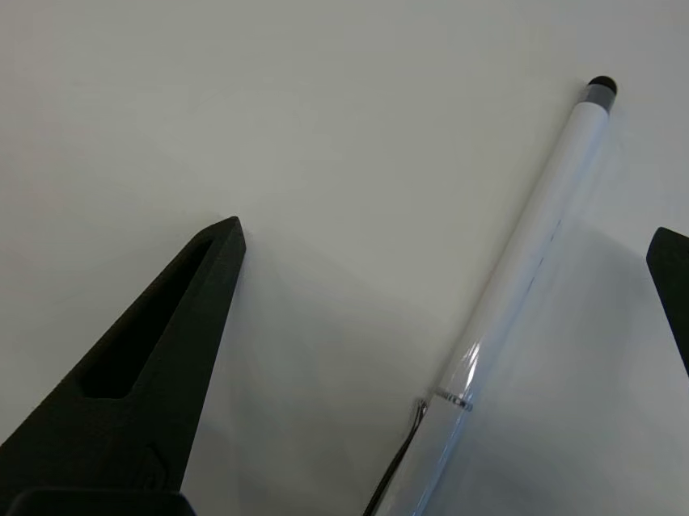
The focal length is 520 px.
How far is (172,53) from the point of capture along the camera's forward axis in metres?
0.15

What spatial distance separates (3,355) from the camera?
133 mm

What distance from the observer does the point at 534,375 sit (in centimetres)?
13.2

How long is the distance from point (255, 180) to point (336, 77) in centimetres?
3.8

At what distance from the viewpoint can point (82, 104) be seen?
5.81 inches

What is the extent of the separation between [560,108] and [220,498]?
139mm

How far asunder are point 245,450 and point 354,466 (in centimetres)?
2.7

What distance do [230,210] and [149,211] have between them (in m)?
0.02

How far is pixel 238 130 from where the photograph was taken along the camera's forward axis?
0.15 meters

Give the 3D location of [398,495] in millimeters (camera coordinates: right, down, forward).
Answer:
(13, 57, 123)

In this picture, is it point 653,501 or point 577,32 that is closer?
point 653,501

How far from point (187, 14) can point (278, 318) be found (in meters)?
0.09

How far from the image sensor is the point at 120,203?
0.14 meters

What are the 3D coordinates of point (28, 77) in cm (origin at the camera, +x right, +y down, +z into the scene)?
(-8.4, -4.8, 14.9)

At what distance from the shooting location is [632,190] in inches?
5.63

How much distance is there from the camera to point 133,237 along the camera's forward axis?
0.458ft

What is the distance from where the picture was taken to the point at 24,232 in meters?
0.14

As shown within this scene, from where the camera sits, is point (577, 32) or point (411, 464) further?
point (577, 32)

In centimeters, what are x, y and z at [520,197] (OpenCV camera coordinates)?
(4.9, -1.7, 14.3)
